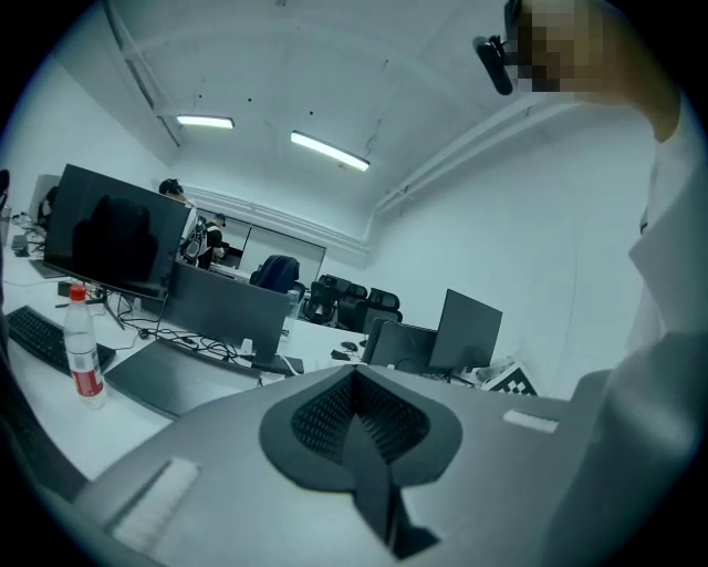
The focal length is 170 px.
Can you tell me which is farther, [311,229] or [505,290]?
[311,229]

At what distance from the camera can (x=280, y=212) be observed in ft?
9.080

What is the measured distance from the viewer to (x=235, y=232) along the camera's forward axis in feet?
10.403

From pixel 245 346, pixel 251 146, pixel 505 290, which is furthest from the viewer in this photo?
pixel 251 146

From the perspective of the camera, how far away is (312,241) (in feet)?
11.757

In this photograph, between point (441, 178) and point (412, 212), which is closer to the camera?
point (441, 178)

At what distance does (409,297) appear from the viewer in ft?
7.239

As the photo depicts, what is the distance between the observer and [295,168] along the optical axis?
3113 millimetres

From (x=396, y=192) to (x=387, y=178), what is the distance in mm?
700

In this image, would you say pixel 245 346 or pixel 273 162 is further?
pixel 273 162

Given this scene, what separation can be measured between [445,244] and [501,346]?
130.0cm

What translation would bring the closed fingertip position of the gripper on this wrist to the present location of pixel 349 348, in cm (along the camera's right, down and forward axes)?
(-2.7, 33.5, 82.4)

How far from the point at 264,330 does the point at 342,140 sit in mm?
3053

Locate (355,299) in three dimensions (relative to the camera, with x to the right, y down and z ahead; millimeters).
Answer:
(46, 240, 2221)

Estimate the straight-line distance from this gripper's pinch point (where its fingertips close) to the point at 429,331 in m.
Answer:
0.796

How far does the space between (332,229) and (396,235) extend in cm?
121.8

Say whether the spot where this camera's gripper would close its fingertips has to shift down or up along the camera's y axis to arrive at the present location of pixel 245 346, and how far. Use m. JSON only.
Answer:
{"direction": "down", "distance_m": 0.185}

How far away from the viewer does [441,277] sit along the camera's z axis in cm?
177.4

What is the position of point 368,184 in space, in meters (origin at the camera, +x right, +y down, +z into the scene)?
(0.354, -2.065, 3.237)

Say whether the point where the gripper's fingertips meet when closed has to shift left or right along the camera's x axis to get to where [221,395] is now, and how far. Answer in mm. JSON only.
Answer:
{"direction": "left", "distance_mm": 316}

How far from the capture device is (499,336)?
3.247 ft

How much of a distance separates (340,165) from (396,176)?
3.657 ft

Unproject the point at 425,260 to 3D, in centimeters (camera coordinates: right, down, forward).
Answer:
(98.0, -28.1, 212.3)

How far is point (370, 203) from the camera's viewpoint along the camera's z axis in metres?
3.602

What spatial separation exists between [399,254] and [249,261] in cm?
309.9

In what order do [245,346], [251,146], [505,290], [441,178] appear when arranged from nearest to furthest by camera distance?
[245,346]
[505,290]
[441,178]
[251,146]

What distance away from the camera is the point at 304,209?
3.238 metres
